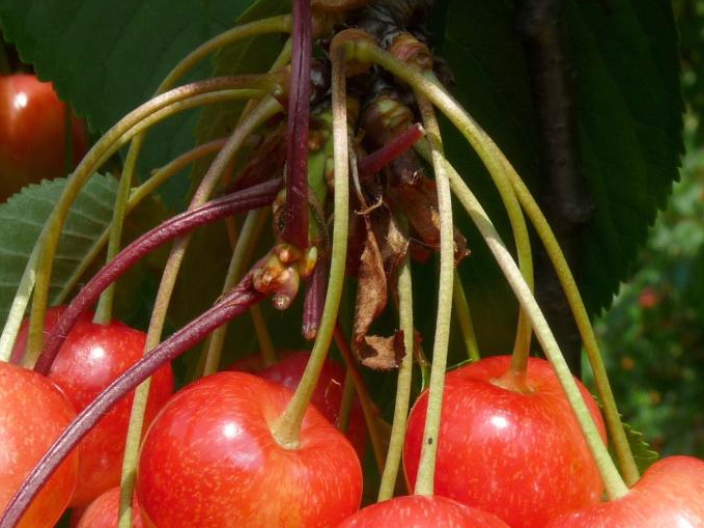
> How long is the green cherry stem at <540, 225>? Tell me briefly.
About 48mm, I think.
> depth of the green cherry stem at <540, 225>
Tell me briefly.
Approximately 173mm.
